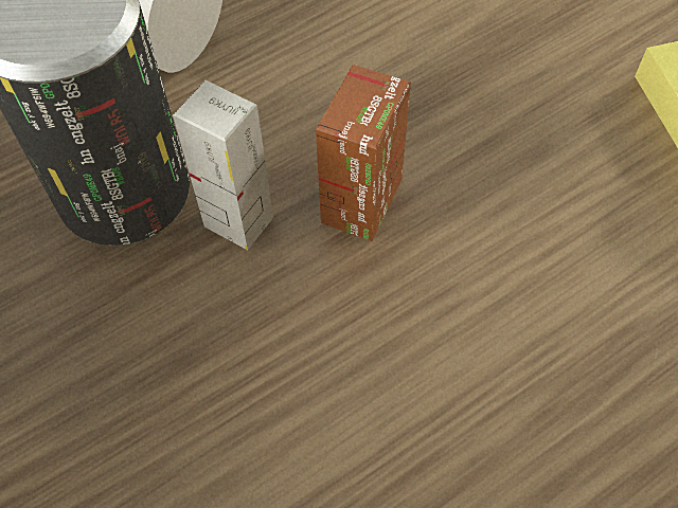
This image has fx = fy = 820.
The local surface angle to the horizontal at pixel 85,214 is 90°.
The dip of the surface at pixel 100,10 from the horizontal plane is 0°.
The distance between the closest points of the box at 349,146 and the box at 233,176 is 0.024 m.
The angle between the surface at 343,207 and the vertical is 0°.
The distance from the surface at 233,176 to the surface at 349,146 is 0.050 m.
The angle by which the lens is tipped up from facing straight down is 31°.
